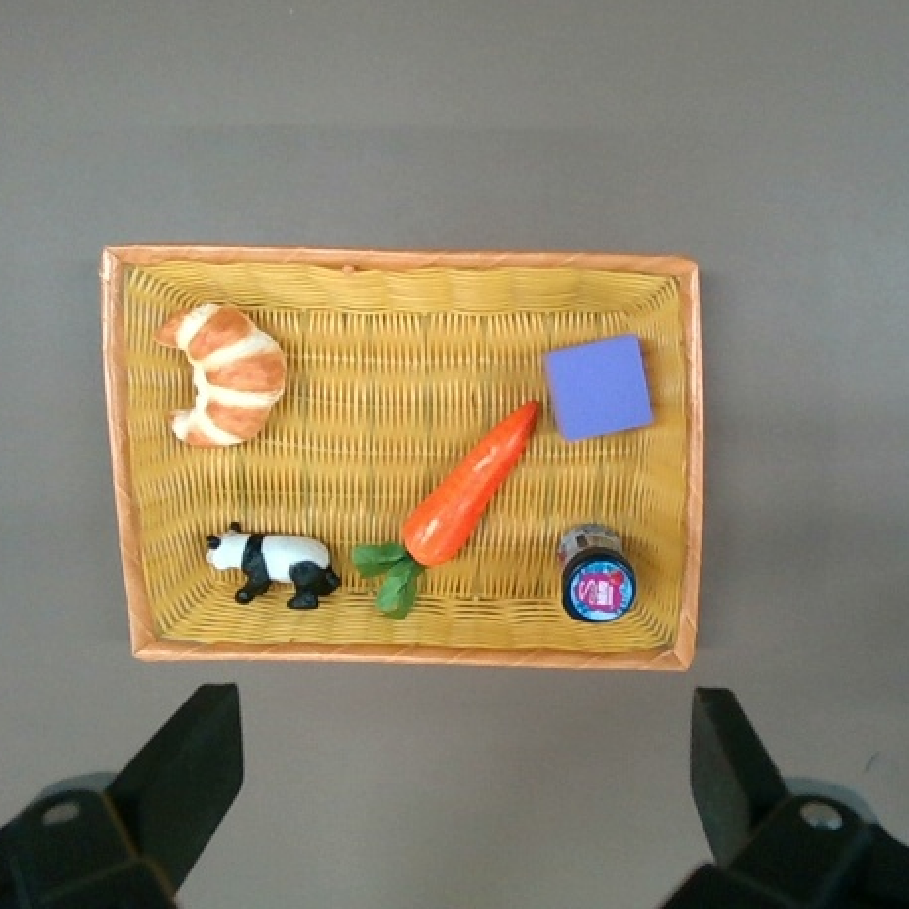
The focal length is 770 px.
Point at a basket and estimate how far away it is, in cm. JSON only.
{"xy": [413, 350], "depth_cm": 56.4}
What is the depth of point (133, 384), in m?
0.519
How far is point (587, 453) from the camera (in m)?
0.569
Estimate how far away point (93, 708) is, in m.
0.603
